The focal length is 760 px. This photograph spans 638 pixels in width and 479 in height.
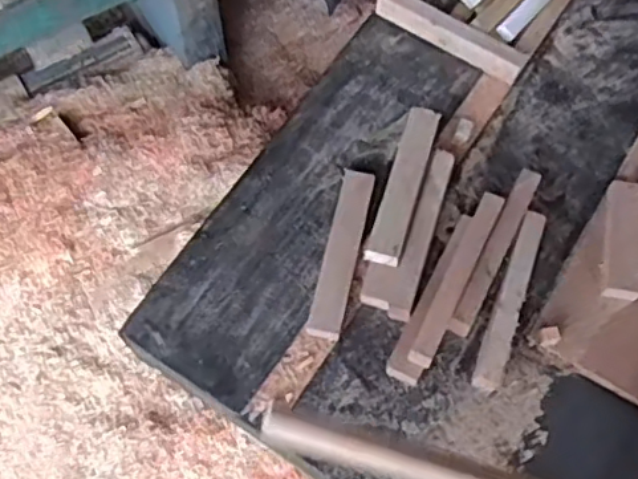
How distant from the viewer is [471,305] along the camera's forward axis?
55.7cm

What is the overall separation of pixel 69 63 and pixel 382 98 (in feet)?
3.01

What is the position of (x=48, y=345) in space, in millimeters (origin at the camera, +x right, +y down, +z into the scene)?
(-398, 156, 1101)

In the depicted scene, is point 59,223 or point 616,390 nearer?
point 616,390

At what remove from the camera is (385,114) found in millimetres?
657

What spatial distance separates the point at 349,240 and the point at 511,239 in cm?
12.1

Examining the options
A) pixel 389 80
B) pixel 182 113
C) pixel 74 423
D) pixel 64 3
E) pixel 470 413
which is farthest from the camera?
pixel 182 113

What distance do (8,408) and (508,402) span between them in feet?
2.67

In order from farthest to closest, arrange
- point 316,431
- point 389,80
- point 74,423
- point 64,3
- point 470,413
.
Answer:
1. point 74,423
2. point 64,3
3. point 389,80
4. point 470,413
5. point 316,431

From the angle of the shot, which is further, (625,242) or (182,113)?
(182,113)

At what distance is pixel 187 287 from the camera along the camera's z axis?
585mm

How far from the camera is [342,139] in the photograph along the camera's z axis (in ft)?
2.12

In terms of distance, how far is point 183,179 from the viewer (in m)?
1.17

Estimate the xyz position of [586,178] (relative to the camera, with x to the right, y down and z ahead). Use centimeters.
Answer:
(21.7, -4.9, 62.8)

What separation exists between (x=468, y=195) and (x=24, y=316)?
0.76m

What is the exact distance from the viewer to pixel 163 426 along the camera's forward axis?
1.03 metres

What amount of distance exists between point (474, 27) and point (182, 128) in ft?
2.05

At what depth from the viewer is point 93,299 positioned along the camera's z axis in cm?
111.5

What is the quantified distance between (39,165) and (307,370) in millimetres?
769

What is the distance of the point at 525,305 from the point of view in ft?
1.89

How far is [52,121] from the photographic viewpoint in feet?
4.05

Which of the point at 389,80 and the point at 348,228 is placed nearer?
the point at 348,228

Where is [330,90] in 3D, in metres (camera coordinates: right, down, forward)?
(0.010, -0.130, 0.665)
